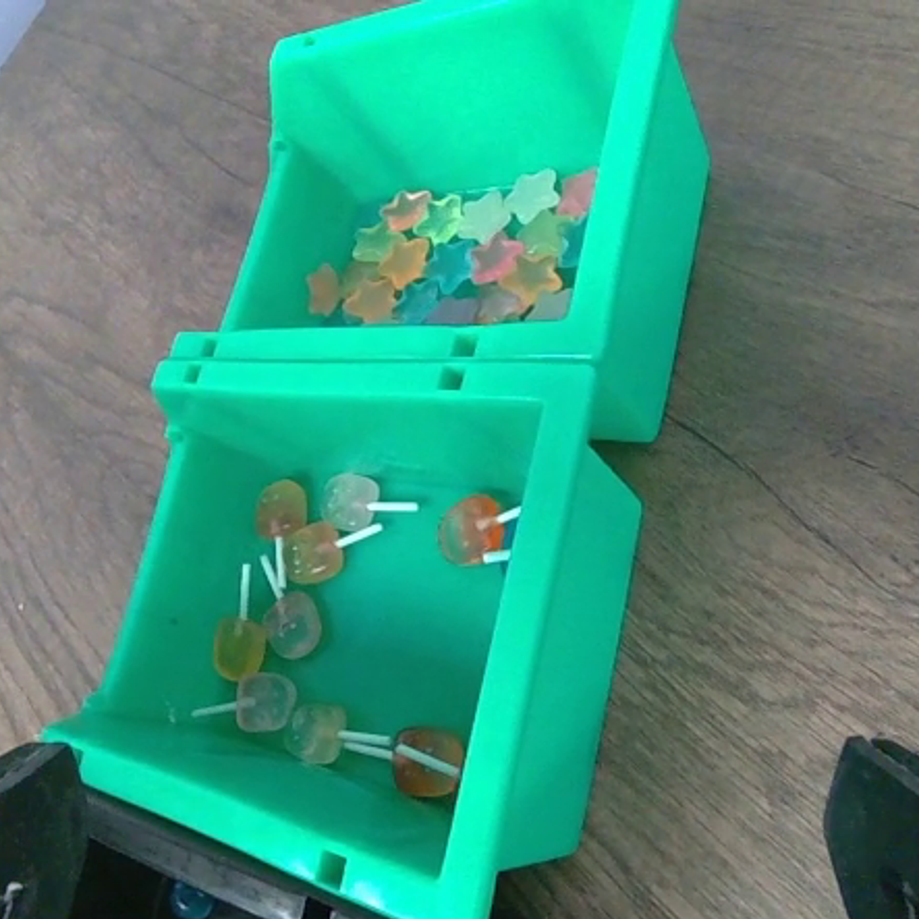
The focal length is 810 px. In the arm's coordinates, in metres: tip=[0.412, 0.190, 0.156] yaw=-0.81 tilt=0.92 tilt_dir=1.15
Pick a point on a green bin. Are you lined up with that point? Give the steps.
Green bin: at (434, 94)
Spot straight below the gripper: (696, 812)
Gap right in the picture: about -0.050 m
Gap up in the picture: about 0.223 m
Picture right, in the arm's axes = (cos(yaw), sin(yaw)) = (cos(-0.81), sin(-0.81)) = (0.689, -0.724)
Picture up, in the arm's axes = (-sin(yaw), cos(yaw)) = (0.724, 0.689)
Move = gap right * picture right + gap up * picture up = -0.050 * (0.689, -0.724) + 0.223 * (0.724, 0.689) = (0.127, 0.190) m
Target = tip + move = (0.412, 0.190) + (0.127, 0.190) = (0.539, 0.380) m
Distance to move = sqrt(0.127^2 + 0.190^2) = 0.229 m
Lined up (within 0.02 m)? 0.229 >= 0.02, so no
